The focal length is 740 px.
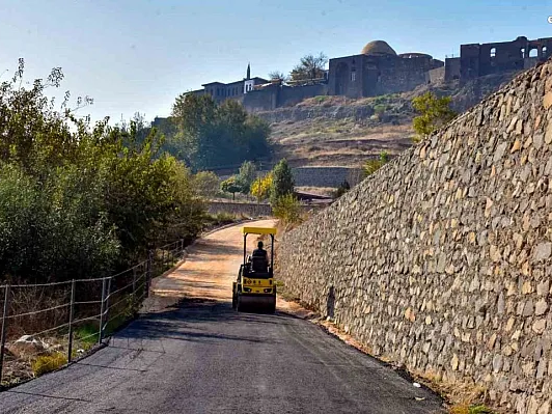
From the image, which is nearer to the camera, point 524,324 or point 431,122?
point 524,324

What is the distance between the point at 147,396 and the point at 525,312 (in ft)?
14.7

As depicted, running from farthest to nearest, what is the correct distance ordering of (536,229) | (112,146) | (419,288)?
(112,146)
(419,288)
(536,229)

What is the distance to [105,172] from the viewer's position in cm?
2460

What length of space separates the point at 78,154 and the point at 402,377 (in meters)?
18.7

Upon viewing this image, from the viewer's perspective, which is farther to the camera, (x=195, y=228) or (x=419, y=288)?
(x=195, y=228)

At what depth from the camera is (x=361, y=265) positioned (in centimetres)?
1714

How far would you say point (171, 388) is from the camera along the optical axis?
31.0ft

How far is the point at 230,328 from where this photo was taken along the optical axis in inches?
728

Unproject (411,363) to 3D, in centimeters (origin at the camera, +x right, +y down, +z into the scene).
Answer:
(218, 252, 1184)

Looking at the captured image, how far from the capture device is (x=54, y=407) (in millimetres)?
8230

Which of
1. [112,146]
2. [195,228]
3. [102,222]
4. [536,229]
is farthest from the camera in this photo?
[195,228]

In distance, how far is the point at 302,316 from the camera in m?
23.9

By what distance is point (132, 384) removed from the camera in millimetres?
9729

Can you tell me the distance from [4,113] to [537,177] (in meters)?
22.8

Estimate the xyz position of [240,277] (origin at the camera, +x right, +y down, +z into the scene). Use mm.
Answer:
(-1200, 2367, 24720)

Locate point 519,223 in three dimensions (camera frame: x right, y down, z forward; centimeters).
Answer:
(273, 19, 826)

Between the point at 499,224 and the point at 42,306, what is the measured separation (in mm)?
12140

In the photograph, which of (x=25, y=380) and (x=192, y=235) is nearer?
(x=25, y=380)

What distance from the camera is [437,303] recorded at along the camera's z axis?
36.2 ft

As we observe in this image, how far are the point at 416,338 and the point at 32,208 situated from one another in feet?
39.8

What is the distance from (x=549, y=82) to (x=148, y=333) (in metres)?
11.4

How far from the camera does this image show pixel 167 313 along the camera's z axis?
2252 cm
